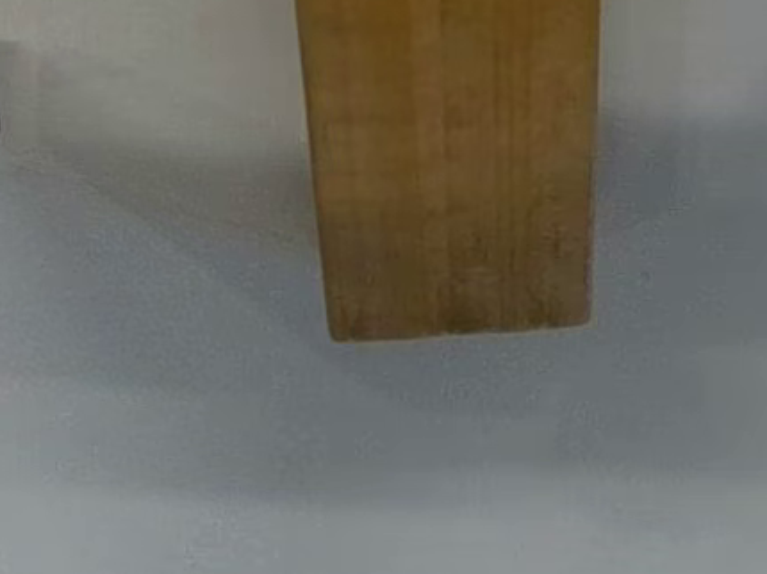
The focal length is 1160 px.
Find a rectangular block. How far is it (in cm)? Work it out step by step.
Pixel: (441, 43)
Endpoints: (300, 58), (599, 37)
Span in the image = √((599 - 300)² + (58 - 37)²) = 300 px
Real span ≈ 3.5 cm
Depth = focal length · real span / span in the image = 1160 · 3.5 / 300 = 13.5 cm
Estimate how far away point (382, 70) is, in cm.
13.7
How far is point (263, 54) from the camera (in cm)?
16.2
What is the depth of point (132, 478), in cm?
19.4
